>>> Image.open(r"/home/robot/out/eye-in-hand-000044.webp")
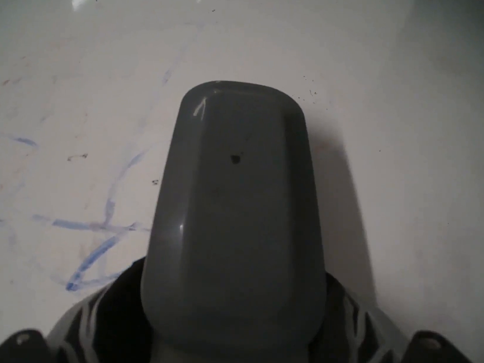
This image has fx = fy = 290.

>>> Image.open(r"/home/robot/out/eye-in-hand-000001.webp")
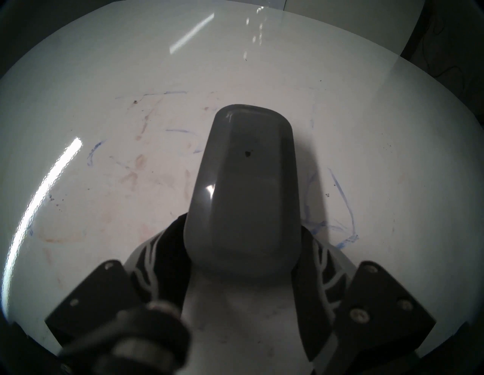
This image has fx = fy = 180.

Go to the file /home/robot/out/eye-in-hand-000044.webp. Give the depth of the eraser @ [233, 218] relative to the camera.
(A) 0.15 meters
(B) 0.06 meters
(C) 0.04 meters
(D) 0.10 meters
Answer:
(D)
